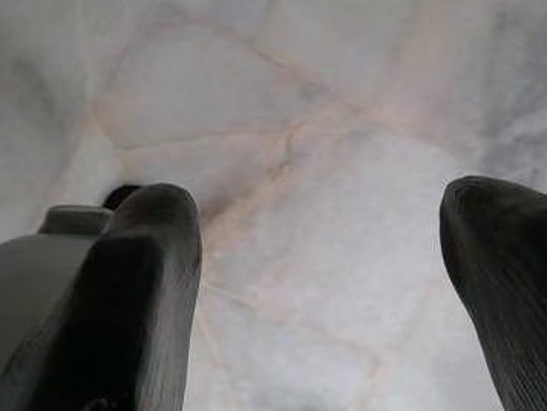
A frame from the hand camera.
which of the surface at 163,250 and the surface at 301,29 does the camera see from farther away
The surface at 301,29.

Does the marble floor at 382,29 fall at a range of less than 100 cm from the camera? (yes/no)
Yes.

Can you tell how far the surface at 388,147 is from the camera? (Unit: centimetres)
66.5 cm.

